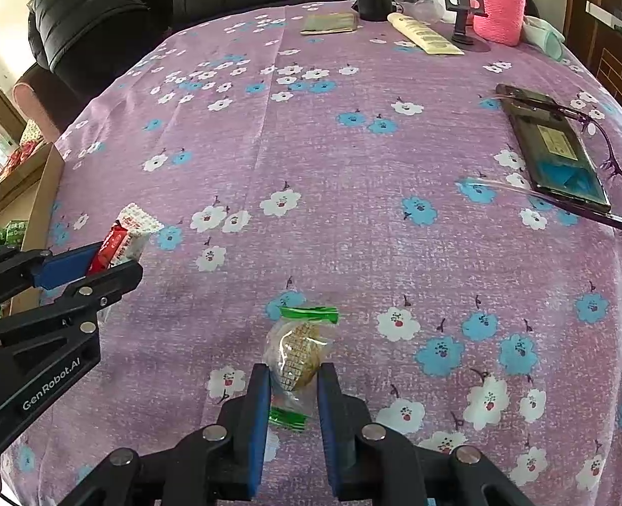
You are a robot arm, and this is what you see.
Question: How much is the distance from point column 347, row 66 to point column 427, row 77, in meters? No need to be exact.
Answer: Roughly 0.09 meters

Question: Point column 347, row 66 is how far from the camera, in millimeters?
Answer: Roughly 294 millimeters

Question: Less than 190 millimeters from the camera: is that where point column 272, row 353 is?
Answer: Yep

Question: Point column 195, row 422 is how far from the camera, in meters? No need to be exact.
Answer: Roughly 0.13 meters

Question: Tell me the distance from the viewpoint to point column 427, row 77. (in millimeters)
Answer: Roughly 265 millimeters

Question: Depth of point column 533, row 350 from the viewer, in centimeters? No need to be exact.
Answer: Roughly 12 centimeters

